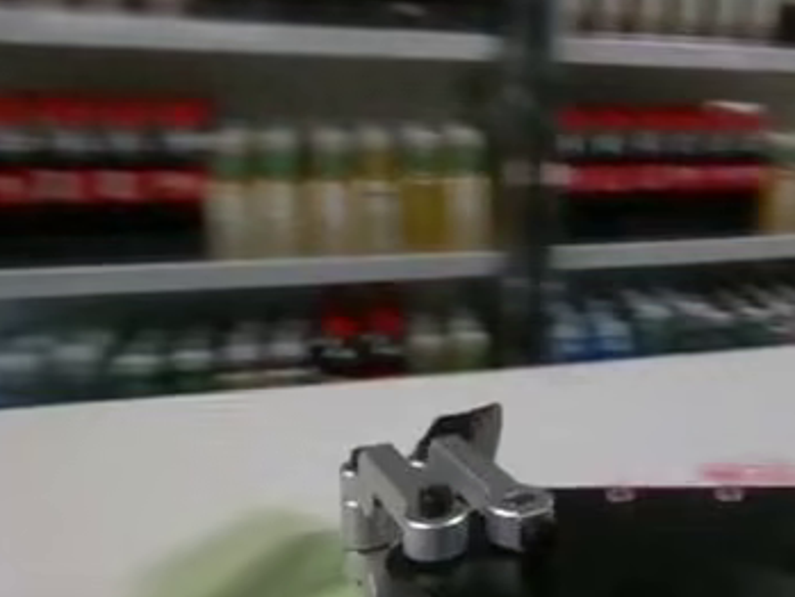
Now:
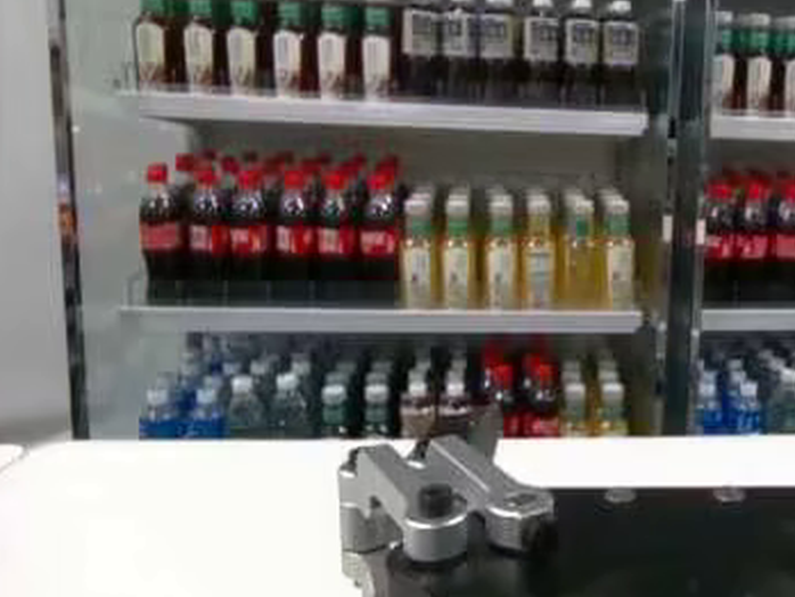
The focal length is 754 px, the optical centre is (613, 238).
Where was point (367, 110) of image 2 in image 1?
[161, 30]
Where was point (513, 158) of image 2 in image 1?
[341, 86]
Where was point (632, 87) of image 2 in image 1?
[474, 6]
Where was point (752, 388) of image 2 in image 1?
[619, 328]
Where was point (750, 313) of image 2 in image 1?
[610, 249]
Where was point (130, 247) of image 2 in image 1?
out of view
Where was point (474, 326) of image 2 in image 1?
[304, 278]
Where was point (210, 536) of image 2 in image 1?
out of view
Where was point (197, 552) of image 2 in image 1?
out of view
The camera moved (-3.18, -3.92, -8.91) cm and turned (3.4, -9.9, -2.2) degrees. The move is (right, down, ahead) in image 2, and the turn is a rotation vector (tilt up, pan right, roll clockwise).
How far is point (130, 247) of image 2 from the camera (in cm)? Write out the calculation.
In image 1: out of view, so can't triangulate
Depth ≈ 129.4 cm
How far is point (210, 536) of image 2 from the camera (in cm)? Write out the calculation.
In image 1: out of view, so can't triangulate
Depth ≈ 49.1 cm
